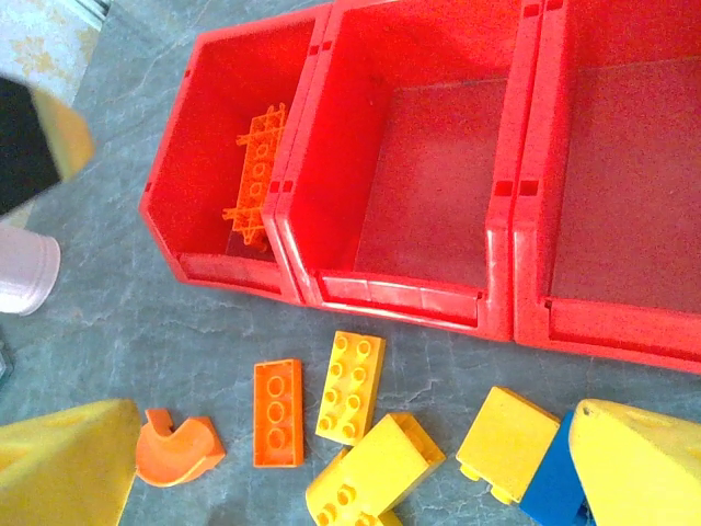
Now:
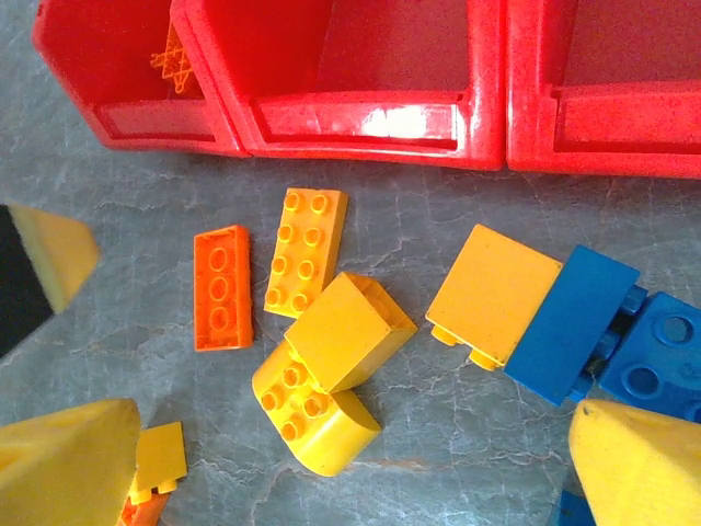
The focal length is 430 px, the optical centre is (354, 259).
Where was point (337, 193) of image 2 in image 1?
[379, 339]
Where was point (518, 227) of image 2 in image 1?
[524, 379]
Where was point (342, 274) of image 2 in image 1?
[387, 415]
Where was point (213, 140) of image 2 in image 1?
[278, 293]
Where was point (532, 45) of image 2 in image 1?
[531, 277]
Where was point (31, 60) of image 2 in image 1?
[105, 189]
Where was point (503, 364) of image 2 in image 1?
[518, 501]
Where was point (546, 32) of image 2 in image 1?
[539, 270]
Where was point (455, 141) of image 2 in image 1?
[475, 321]
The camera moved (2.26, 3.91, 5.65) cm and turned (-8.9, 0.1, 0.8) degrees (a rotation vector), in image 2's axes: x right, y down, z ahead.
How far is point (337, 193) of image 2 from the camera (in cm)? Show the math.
In image 1: (379, 339)
Lens distortion: small
With the camera's turn undone = (379, 339) rotated by (8.9, -0.1, -0.8) degrees = (378, 271)
Shift in y = 271 - 193 = 78 px
Pixels from centre = 271 - 259 = 12 px
Depth = (focal length · move down - pixels from centre · move ahead) / shift = (430 · 3.91 - 12 · 5.65) / 78 = (1681.3 - 67.8) / 78 = 1613.5 / 78 = 20.7 cm
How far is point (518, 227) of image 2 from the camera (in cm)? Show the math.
In image 1: (524, 379)
Lens distortion: small
With the camera's turn undone = (524, 379) rotated by (8.9, -0.1, -0.8) degrees = (519, 307)
Shift in y = 307 - 227 = 80 px
Pixels from centre = 307 - 259 = 48 px
Depth = (focal length · move down - pixels from centre · move ahead) / shift = (430 · 3.91 - 48 · 5.65) / 80 = (1681.3 - 271.2) / 80 = 1410.1 / 80 = 17.6 cm
